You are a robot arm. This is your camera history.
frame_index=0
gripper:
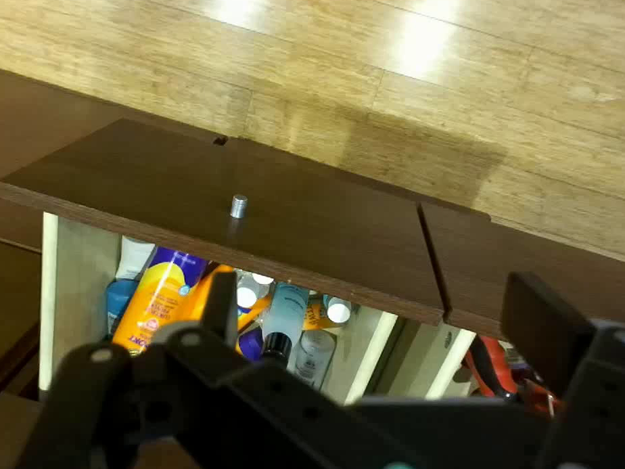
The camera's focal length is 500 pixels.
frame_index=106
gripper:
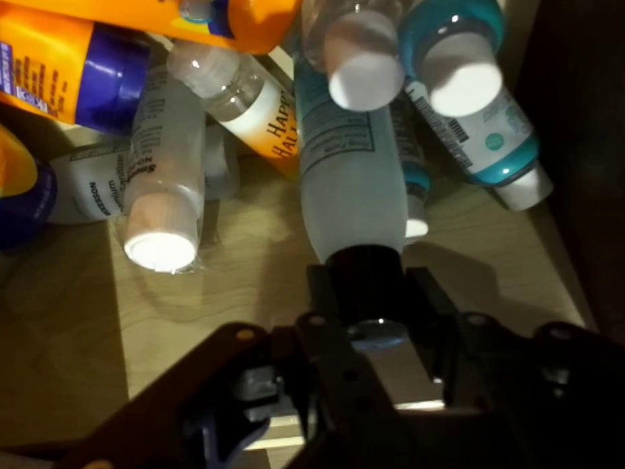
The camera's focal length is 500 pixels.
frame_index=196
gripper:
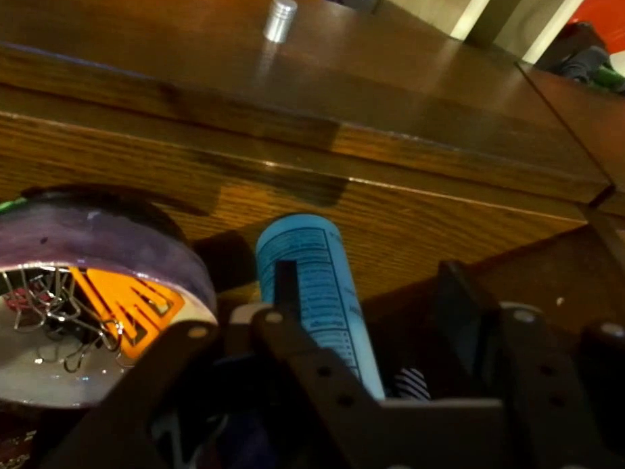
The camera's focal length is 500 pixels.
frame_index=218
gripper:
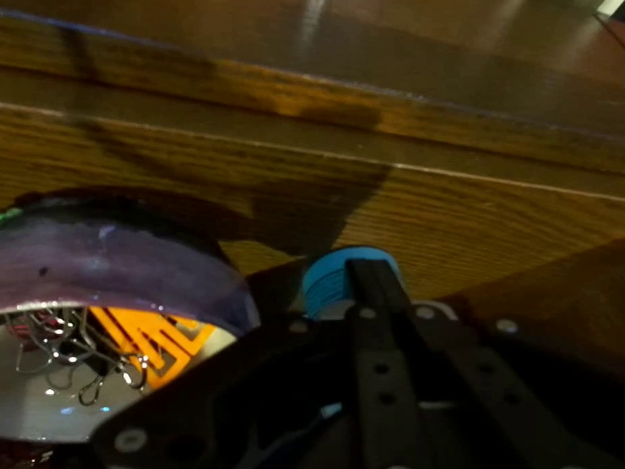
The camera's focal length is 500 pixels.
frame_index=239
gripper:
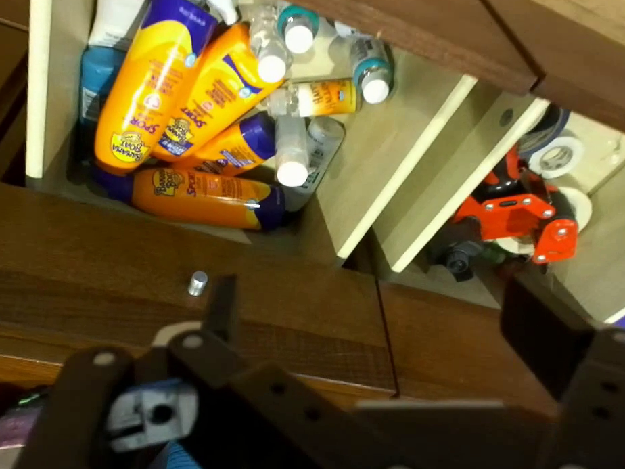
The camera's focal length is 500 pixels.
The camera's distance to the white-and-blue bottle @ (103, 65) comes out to 17.4 in.
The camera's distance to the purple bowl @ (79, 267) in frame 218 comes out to 4.7 in.
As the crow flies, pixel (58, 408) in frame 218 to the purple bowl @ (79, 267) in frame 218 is 3.7 in.
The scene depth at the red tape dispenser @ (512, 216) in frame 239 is 24.4 in.
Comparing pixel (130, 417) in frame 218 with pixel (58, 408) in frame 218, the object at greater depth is pixel (58, 408) in frame 218.
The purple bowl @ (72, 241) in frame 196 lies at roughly 6.1 in from the camera.
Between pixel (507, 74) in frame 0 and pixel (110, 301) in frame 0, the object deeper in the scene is pixel (507, 74) in frame 0.
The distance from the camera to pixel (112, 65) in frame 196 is 6.7 in.
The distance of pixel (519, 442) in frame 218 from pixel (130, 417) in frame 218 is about 2.6 in.
